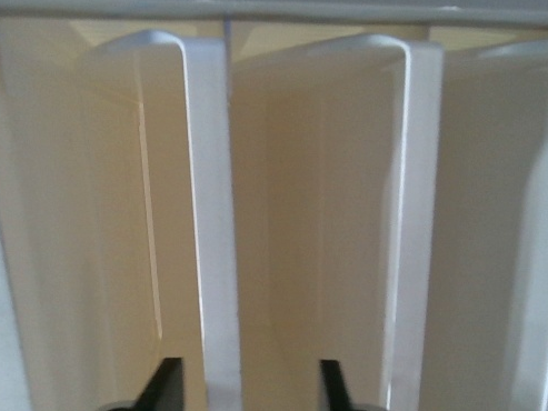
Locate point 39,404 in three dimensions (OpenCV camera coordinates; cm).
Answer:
(-7.6, 6.4, 13.4)

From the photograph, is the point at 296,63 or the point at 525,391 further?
the point at 525,391

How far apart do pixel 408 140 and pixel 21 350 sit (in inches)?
5.37

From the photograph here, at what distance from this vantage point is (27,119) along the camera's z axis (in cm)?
13.9

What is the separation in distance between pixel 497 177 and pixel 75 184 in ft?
0.601

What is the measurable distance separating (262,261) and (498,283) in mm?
318

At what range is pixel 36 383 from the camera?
0.132 meters

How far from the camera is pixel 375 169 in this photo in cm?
16.9

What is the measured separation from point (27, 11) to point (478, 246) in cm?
19.9

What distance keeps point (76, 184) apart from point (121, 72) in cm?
5.0

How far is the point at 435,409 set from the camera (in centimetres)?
24.4

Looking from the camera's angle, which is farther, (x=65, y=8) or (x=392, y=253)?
(x=392, y=253)

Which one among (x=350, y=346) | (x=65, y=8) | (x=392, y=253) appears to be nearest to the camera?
(x=65, y=8)

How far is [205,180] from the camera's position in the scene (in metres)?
0.120

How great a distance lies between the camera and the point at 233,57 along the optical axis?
15.0cm

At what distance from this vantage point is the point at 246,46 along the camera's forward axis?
14.3 cm

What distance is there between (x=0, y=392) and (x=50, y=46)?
110 millimetres

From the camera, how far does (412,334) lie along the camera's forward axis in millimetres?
152

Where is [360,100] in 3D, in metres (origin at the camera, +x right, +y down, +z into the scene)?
(0.036, -0.044, 0.183)

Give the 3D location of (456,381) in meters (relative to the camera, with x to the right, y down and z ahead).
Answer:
(0.099, 0.095, 0.226)

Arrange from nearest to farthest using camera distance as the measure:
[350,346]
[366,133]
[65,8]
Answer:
[65,8]
[366,133]
[350,346]

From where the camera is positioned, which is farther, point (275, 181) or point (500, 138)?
point (275, 181)

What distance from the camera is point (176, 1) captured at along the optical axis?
0.112 m
